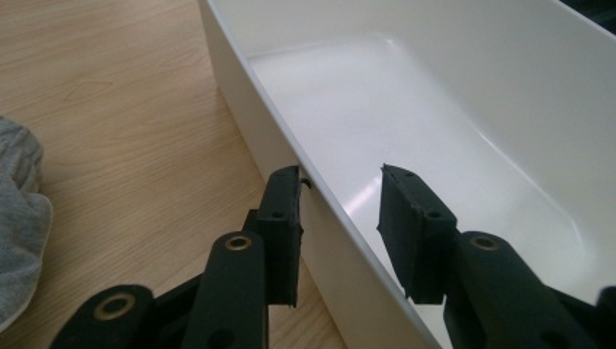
Query: How much larger is the depth of pixel column 7, row 85 than that of pixel column 19, row 182?
(A) 0.223 meters
(B) 0.132 meters
(C) 0.046 meters
(D) 0.078 meters
Result: (D) 0.078 meters
Query: distance camera pixel column 305, row 183
(A) 0.136 meters
(B) 0.097 meters
Result: (B) 0.097 meters
Query: Please tell me the depth of pixel column 349, row 119 as seen from the camera.
(A) 0.128 meters
(B) 0.240 meters
Result: (B) 0.240 meters
Query: Tell me whether pixel column 58, row 77 is closer to the camera than pixel column 44, row 157.
(A) No
(B) Yes
Result: (A) No
